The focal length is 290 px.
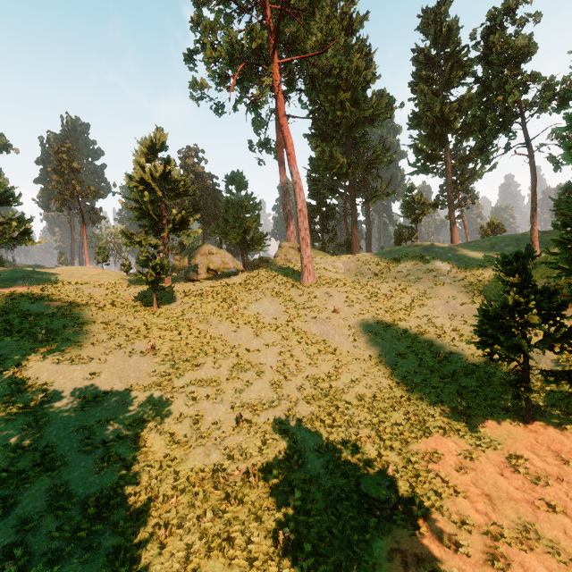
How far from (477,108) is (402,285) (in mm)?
18679

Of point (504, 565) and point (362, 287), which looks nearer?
point (504, 565)

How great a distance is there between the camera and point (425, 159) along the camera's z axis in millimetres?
45062

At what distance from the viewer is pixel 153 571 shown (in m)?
8.75

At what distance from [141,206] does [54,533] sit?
2688 centimetres

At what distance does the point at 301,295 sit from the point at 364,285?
25.5 ft

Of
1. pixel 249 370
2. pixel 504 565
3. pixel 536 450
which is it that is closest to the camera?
pixel 504 565

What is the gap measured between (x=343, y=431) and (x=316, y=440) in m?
1.50

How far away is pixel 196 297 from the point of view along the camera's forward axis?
89.8 feet

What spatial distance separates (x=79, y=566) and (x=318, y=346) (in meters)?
15.6

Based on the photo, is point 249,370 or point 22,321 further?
point 22,321

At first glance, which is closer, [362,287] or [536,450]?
[536,450]

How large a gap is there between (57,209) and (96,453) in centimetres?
6146

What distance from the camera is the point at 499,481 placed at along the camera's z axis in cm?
1171

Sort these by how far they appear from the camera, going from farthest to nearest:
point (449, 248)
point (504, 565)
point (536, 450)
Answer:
point (449, 248) → point (536, 450) → point (504, 565)

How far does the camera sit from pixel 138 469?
12.0m

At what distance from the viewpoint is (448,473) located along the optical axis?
12.4 m

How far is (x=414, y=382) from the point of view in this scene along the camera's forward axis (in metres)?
18.5

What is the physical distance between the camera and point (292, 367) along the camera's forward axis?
1877 centimetres

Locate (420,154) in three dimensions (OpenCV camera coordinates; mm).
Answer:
(21355, -20929, 45406)

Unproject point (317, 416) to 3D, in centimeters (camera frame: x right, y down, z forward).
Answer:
(170, 701, 1532)

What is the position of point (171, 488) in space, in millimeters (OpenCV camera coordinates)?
(-4552, 8024, 11336)

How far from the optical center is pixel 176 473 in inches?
472
